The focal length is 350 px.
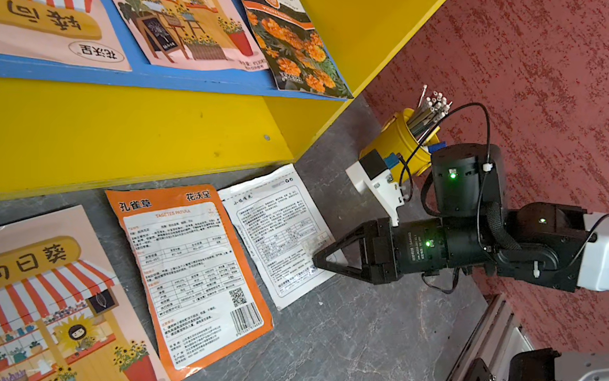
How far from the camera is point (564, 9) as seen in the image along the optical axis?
55.3 centimetres

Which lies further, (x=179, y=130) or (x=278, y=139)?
(x=278, y=139)

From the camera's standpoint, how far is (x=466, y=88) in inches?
26.88

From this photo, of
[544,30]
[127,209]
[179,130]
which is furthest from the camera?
[544,30]

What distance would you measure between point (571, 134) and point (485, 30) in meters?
0.241

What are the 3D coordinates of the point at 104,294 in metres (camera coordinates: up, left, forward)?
(-0.080, 0.159, 0.313)

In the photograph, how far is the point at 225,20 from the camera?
13.74 inches

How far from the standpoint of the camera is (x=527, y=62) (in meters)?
0.603

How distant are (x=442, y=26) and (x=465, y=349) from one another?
0.577 m

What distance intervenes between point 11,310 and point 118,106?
0.201 m

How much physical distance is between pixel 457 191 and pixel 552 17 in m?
0.456

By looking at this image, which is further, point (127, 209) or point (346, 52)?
point (346, 52)

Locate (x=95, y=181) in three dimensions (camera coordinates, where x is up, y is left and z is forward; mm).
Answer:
(6, 186, 353)

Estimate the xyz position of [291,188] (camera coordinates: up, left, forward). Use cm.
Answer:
(0.2, 1.4, 50.3)

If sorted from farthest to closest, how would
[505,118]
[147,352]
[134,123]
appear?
[505,118] → [134,123] → [147,352]

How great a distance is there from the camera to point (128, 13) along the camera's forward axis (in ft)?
0.925

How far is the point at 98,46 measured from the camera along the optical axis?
25.1 cm

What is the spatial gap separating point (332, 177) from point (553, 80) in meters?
0.429

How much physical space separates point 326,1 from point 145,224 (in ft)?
1.045

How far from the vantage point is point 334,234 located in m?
0.508

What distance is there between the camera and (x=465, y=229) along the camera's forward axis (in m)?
0.357

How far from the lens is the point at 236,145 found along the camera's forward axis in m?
0.472

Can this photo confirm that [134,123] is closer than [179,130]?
Yes
